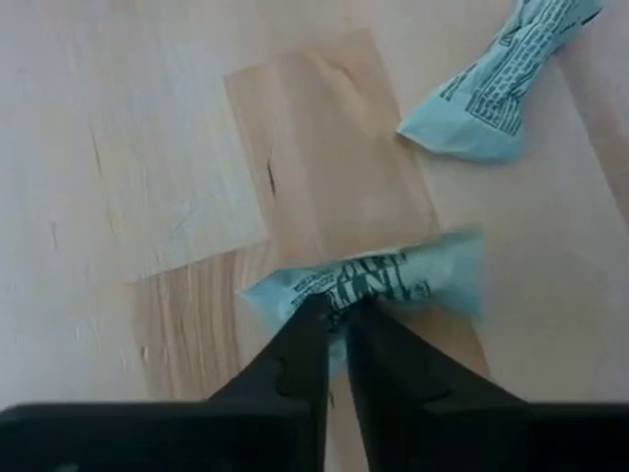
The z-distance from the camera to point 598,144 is 110 mm.
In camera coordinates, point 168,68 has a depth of 120 mm.
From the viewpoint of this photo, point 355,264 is 103 mm away.
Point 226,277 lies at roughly 113 mm from the camera.
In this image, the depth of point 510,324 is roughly 108 mm.
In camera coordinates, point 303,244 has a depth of 113 mm.
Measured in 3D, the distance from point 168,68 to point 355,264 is 77 mm.
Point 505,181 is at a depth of 111 mm.
